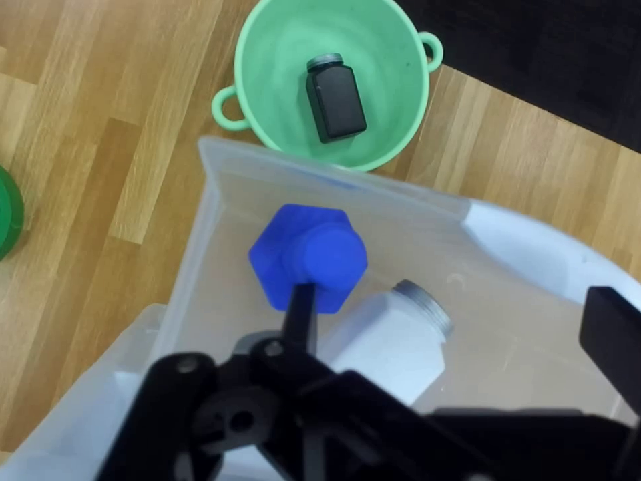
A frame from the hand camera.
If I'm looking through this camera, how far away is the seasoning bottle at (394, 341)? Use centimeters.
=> around 18.4 cm
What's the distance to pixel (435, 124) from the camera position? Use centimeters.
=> around 46.3 cm
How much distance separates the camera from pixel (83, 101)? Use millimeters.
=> around 410 mm
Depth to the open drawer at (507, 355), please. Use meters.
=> around 0.239 m
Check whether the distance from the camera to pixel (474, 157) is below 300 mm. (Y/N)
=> N
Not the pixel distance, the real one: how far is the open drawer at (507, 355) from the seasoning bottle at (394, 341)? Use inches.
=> around 3.5 in
